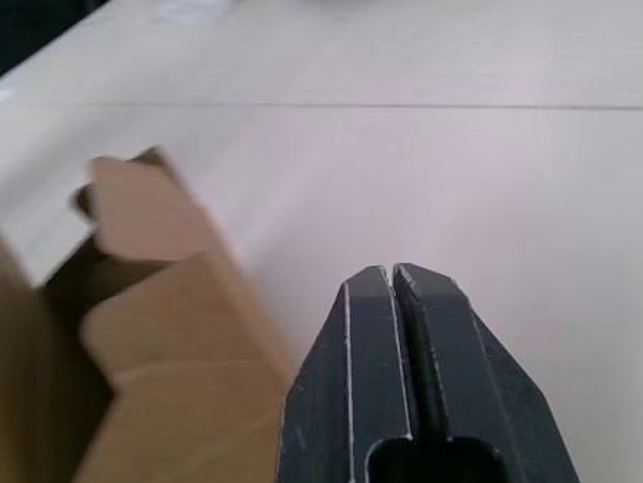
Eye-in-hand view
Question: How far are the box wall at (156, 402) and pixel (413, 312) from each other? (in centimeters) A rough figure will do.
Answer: 5 cm

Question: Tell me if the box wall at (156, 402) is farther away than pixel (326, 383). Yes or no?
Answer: Yes

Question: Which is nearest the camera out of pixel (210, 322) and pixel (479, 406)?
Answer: Pixel (479, 406)

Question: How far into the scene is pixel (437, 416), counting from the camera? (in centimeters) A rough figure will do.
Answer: 6 cm

